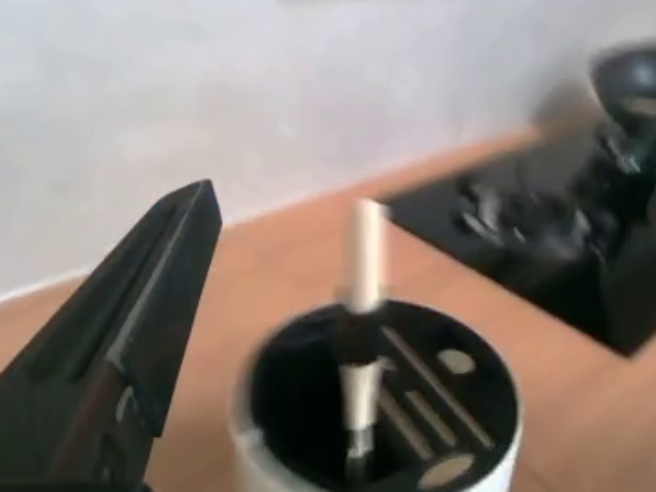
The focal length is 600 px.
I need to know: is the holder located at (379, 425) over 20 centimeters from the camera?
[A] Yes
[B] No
[A] Yes
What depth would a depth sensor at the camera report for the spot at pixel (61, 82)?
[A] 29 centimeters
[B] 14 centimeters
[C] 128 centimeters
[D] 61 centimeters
[D] 61 centimeters
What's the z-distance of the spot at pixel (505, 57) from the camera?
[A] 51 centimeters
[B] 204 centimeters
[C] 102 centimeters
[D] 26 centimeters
[C] 102 centimeters
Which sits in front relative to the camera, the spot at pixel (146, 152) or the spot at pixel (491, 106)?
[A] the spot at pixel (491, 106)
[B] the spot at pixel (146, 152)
[B] the spot at pixel (146, 152)
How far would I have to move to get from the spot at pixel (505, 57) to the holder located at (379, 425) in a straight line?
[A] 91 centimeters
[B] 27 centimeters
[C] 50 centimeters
[A] 91 centimeters
